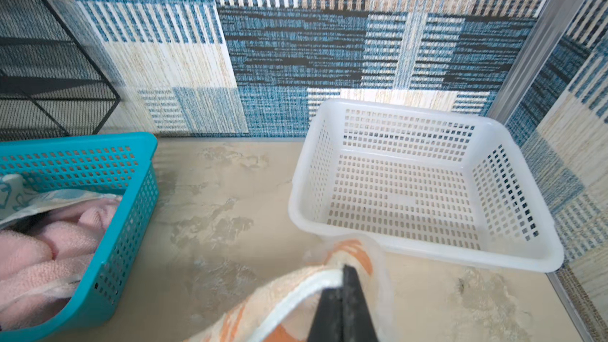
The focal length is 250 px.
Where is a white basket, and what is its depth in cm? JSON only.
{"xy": [449, 252], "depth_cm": 29.2}
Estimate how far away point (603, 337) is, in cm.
34.5
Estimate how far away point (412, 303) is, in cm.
34.8
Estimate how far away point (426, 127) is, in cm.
47.9
